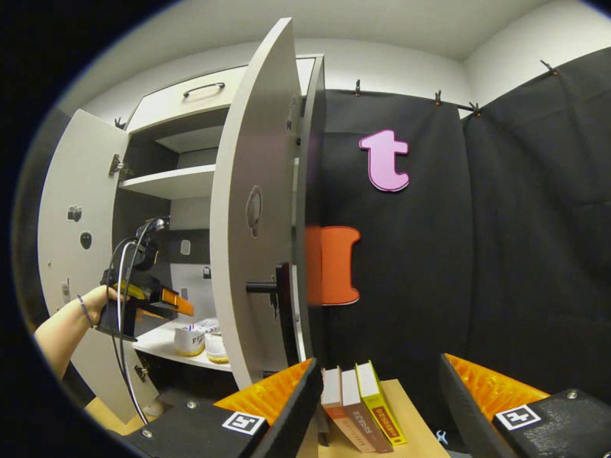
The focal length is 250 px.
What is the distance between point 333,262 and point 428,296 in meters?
0.370

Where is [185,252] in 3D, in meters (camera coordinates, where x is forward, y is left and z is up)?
(0.702, 0.380, -0.071)

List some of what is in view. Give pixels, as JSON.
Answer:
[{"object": "door", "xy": [259, 218]}]

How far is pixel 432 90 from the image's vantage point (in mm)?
1388

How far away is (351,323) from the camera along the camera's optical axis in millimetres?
790

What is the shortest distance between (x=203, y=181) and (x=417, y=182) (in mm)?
708

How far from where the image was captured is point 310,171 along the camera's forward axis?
0.442m

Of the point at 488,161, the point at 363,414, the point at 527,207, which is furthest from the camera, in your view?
the point at 488,161

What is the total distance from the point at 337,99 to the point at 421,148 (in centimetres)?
42.2

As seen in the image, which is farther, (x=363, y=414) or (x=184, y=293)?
(x=184, y=293)

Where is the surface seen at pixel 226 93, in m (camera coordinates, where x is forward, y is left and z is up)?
(0.433, 0.192, 0.320)

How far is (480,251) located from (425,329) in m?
0.402

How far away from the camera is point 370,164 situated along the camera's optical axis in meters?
0.839

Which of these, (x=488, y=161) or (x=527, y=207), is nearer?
(x=527, y=207)

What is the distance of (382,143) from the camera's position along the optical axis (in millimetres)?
844

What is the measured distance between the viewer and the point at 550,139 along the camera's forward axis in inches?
16.74

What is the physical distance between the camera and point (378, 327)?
0.775m

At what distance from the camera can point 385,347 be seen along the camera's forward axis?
764mm
